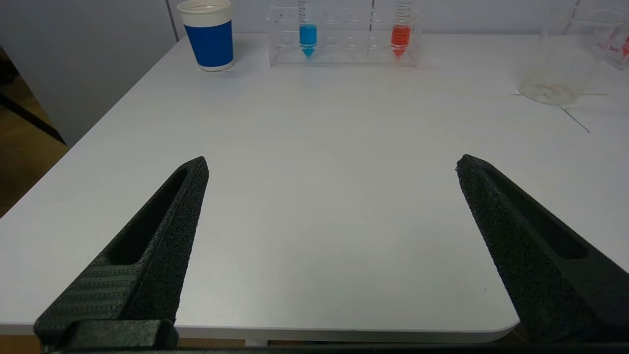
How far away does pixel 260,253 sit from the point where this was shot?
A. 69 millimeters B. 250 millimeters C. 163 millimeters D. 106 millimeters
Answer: B
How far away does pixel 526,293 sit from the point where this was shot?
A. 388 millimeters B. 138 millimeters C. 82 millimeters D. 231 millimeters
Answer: C
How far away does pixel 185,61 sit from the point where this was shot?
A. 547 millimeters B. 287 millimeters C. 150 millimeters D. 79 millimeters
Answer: A
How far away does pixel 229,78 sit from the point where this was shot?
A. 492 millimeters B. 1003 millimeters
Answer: A
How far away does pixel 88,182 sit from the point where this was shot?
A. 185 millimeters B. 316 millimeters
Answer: B
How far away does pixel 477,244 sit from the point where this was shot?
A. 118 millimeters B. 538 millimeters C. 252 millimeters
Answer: C
